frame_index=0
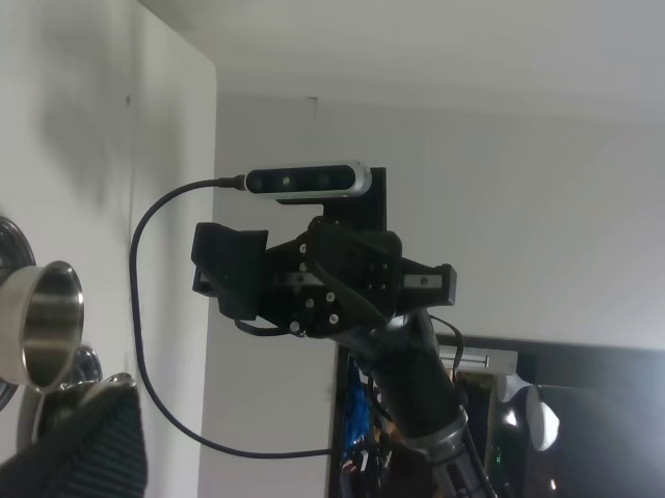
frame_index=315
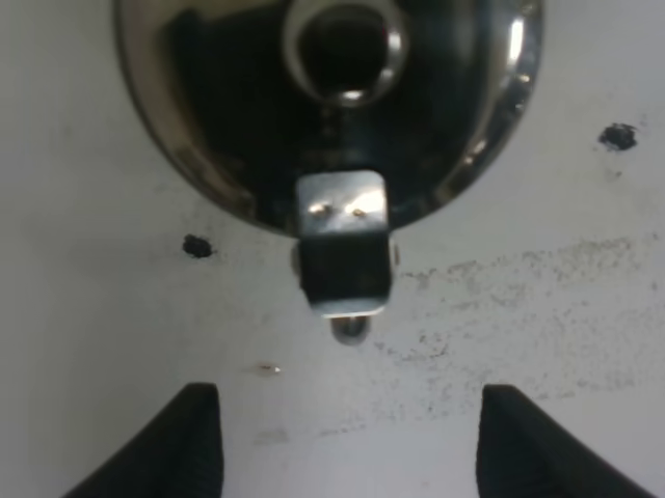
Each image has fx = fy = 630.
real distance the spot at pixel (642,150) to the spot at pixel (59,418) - 24.6 centimetres
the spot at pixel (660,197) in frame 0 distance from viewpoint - 92.0 centimetres
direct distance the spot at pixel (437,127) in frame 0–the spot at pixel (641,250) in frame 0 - 34.7 centimetres
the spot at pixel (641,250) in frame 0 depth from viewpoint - 92.7 centimetres
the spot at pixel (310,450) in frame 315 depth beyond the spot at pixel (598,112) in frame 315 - 4.2 centimetres
